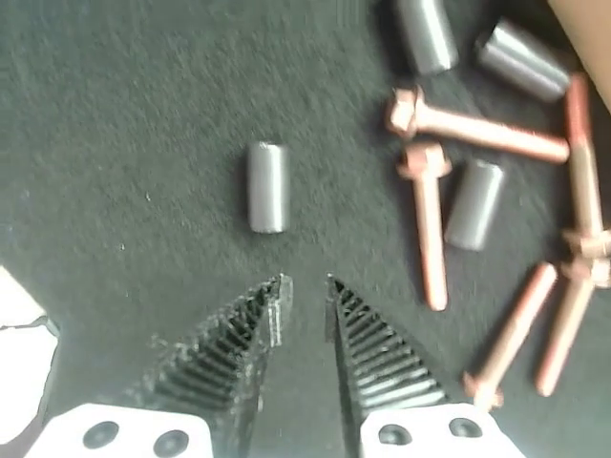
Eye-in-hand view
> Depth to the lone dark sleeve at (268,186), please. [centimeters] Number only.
17.4
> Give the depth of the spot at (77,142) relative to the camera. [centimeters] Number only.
17.2
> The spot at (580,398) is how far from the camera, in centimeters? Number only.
21.8
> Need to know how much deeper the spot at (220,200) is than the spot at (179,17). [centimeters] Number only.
2.4
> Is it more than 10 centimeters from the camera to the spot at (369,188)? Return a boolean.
True
